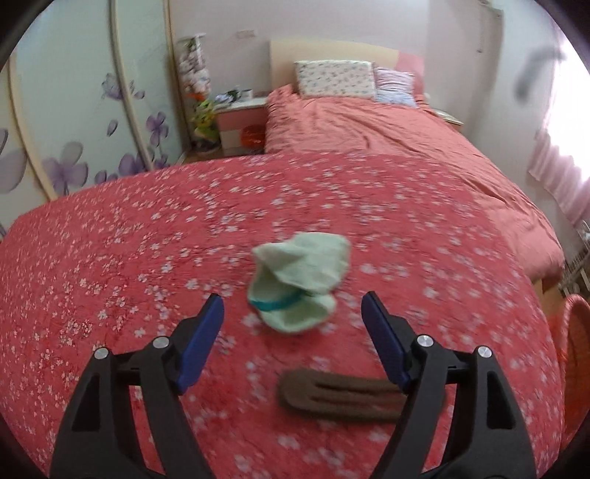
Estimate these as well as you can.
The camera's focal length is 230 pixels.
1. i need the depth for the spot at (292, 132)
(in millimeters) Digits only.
1032
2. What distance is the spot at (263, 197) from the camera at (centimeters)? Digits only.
25.3
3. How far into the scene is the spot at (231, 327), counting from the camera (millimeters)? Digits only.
153
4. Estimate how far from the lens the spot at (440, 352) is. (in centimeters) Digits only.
6.3
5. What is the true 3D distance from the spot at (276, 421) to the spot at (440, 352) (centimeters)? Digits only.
10.7
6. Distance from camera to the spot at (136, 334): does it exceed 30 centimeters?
Nope.
